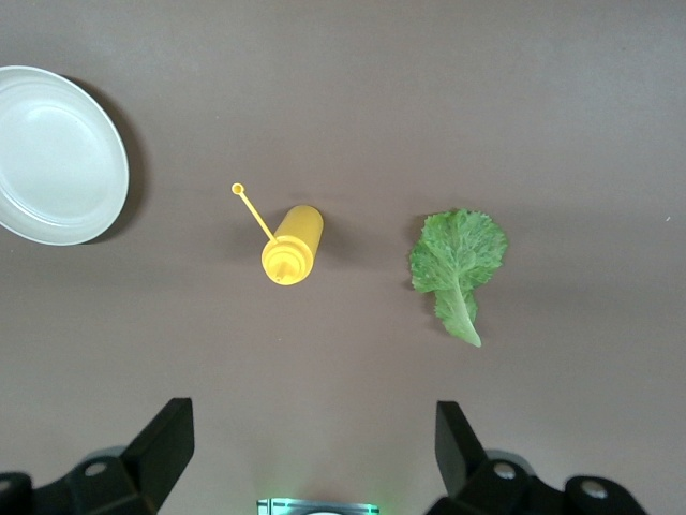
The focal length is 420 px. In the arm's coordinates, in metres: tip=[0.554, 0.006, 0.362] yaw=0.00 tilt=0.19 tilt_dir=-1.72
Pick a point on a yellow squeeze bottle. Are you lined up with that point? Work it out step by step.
Yellow squeeze bottle: pixel (289, 252)
Spot straight below the gripper: (342, 220)
Gap right in the image ≈ -0.043 m
Gap up in the image ≈ 0.003 m
Image right, in the arm's axes = (cos(yaw), sin(yaw)) = (cos(0.00), sin(0.00)) = (1.000, 0.000)
Image up, in the arm's axes = (-sin(yaw), cos(yaw)) = (0.000, 1.000)
Move = gap right × image right + gap up × image up = -0.043 × (1.000, 0.000) + 0.003 × (0.000, 1.000) = (-0.043, 0.003) m
Goal = tip + move = (0.554, 0.006) + (-0.043, 0.003) = (0.511, 0.009) m
Distance to move = √((-0.043)² + 0.003²) = 0.043 m
Lined up (within 0.02 m)? 0.043 ≥ 0.02, so no
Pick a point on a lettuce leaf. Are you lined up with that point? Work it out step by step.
Lettuce leaf: pixel (456, 256)
Spot straight below the gripper: (342, 220)
Gap right in the image ≈ 0.137 m
Gap up in the image ≈ -0.040 m
Image right, in the arm's axes = (cos(yaw), sin(yaw)) = (cos(0.00), sin(0.00)) = (1.000, 0.000)
Image up, in the arm's axes = (-sin(yaw), cos(yaw)) = (0.000, 1.000)
Move = gap right × image right + gap up × image up = 0.137 × (1.000, 0.000) + (-0.040) × (0.000, 1.000) = (0.137, -0.040) m
Goal = tip + move = (0.554, 0.006) + (0.137, -0.040) = (0.691, -0.034) m
Distance to move = √(0.137² + (-0.040)²) = 0.143 m
Lined up (within 0.02 m)? 0.143 ≥ 0.02, so no
